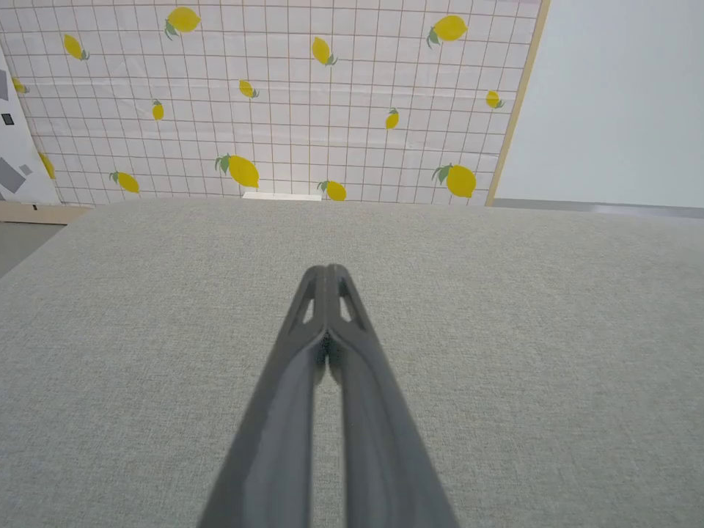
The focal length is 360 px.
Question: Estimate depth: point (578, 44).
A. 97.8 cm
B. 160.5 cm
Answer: A

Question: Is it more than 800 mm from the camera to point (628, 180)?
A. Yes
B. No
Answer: A

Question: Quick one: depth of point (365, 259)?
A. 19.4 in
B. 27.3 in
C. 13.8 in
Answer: C

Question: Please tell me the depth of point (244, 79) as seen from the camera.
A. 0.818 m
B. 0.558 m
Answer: A

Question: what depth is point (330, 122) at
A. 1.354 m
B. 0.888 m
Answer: B

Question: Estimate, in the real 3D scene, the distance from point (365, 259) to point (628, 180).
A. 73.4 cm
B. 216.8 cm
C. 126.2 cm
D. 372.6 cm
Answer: C

